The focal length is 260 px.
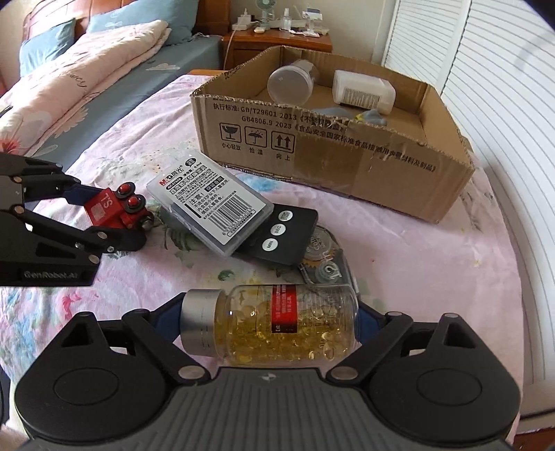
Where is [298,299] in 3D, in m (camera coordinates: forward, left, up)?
(0.117, -0.014, -0.028)

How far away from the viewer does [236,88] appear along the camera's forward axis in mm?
261

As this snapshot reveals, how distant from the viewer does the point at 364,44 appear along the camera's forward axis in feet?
3.496

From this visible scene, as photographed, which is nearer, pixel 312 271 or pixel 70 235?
pixel 70 235

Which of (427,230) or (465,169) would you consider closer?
(465,169)

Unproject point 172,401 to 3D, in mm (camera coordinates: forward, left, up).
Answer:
(45, 21, -35)

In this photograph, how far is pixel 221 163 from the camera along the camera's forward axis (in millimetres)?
249

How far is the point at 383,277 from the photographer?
0.188 m

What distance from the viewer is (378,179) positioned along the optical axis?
0.201 meters

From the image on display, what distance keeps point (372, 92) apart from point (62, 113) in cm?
74.5

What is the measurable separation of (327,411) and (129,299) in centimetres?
17.2

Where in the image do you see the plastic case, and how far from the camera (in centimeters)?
(212, 208), 18.1 centimeters

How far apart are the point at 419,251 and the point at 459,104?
0.565m

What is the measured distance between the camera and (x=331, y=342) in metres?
0.110

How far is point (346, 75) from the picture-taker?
298mm

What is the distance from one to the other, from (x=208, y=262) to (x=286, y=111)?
129mm

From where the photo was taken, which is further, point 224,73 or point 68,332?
point 224,73

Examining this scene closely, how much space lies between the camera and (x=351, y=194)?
8.90 inches

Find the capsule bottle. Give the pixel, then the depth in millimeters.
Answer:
(278, 326), 110 millimeters
